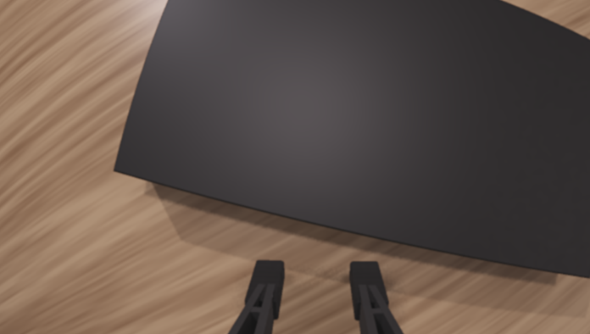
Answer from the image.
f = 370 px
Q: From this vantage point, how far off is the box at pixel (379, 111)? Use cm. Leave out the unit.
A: 13.9
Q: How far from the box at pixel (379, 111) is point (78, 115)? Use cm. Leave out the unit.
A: 16.2
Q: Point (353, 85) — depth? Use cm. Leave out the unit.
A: 14.1
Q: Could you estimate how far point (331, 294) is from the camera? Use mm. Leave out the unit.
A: 170
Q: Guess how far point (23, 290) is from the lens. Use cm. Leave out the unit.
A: 17.8
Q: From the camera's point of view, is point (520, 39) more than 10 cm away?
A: Yep.
